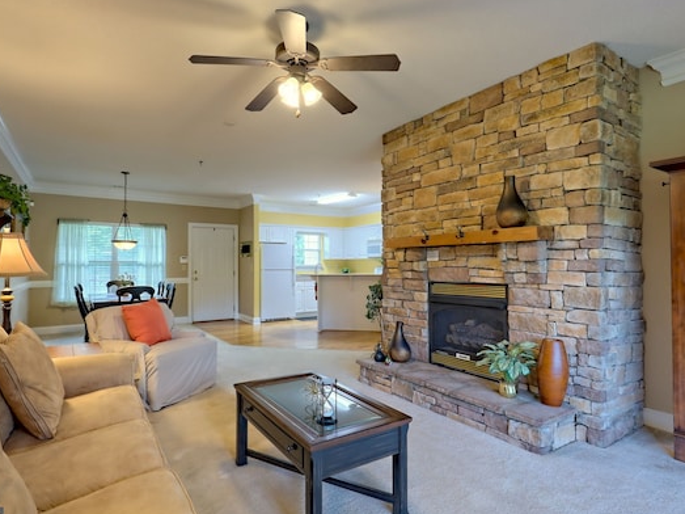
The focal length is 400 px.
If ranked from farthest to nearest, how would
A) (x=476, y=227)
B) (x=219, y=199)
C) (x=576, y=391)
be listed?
(x=219, y=199)
(x=476, y=227)
(x=576, y=391)

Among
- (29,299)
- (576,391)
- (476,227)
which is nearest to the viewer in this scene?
(576,391)

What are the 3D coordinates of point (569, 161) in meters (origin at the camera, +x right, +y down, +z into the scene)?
(1.54, -0.65, 2.75)

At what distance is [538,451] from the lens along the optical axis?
8.14 feet

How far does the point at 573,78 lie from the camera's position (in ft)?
8.96

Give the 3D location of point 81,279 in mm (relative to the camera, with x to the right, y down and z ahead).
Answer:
(-4539, 397, 6967)

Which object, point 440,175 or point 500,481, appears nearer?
point 500,481

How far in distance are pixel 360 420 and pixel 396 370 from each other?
1723 mm

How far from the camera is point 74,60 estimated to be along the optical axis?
275 centimetres

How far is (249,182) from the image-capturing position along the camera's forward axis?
674 cm

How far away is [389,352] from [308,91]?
249 cm

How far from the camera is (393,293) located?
416 centimetres

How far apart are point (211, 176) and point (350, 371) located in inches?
149

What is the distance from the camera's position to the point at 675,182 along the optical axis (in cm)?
241

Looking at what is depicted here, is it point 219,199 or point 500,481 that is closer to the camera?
point 500,481

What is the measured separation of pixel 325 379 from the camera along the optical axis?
7.70 ft

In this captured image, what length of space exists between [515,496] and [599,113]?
7.74 feet

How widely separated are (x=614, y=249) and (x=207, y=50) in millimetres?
3015

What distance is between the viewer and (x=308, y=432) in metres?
1.74

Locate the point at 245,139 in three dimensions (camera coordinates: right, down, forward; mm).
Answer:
(-1083, -1308, 4472)

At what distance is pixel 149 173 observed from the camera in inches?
238

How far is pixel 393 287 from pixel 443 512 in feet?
7.91
